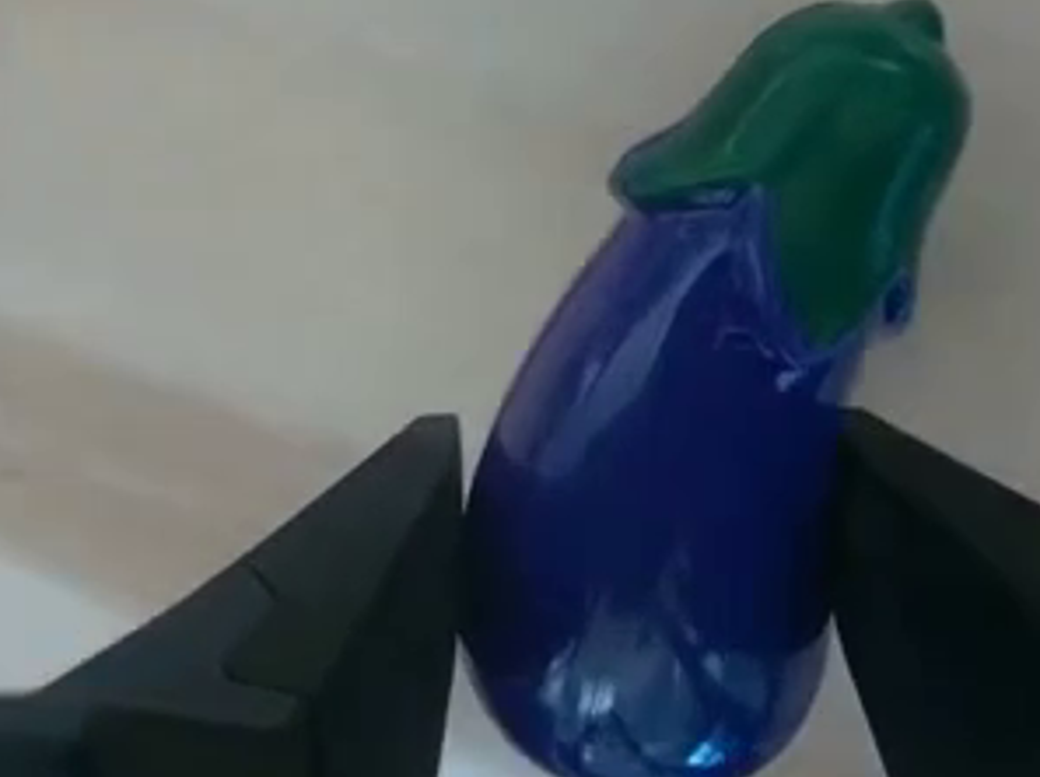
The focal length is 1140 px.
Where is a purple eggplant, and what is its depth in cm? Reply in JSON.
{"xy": [688, 446], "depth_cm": 8.9}
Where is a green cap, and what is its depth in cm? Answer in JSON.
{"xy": [814, 148], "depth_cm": 8.6}
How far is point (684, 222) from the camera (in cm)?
8.9
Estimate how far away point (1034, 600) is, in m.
0.068
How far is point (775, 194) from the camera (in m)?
0.086
